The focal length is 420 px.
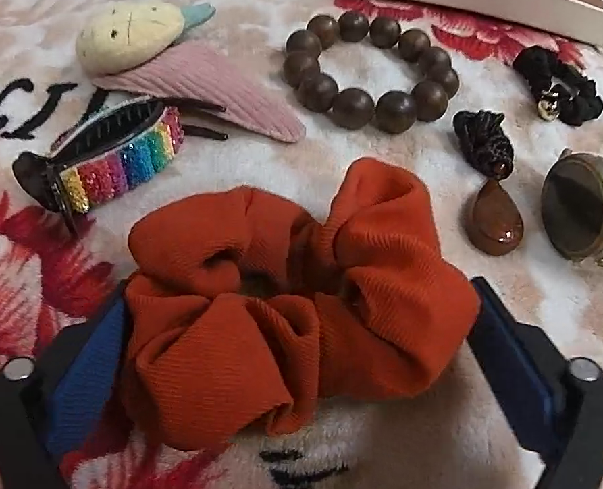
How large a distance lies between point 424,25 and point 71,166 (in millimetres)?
232

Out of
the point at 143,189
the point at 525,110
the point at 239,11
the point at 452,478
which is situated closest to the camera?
the point at 452,478

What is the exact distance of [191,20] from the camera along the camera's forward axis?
7.32 inches

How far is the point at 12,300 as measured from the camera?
0.12 meters

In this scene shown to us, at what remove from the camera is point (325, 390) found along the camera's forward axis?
0.10 m

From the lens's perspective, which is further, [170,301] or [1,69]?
[1,69]

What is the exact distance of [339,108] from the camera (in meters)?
0.18

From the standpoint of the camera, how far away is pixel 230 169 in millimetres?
165

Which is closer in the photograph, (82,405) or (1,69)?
(82,405)

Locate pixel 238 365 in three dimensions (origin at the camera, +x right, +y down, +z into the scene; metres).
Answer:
(-0.013, 0.026, 0.087)

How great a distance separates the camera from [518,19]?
255 millimetres

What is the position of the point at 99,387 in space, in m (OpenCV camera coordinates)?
(-0.047, 0.036, 0.087)

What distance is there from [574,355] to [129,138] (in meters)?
0.18

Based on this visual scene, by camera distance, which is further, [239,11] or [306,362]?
[239,11]

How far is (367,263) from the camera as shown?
10.1 centimetres

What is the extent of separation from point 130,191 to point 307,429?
0.11 meters

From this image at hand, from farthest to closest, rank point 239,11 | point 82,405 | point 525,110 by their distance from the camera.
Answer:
1. point 239,11
2. point 525,110
3. point 82,405

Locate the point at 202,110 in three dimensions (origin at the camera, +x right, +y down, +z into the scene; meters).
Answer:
(-0.043, -0.057, 0.169)

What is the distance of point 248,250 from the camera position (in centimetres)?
11.4

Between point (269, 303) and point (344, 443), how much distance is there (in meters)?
0.05

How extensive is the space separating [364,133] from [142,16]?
0.391ft

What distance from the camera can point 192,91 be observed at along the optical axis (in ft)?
0.55

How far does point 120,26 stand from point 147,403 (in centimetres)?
15.9
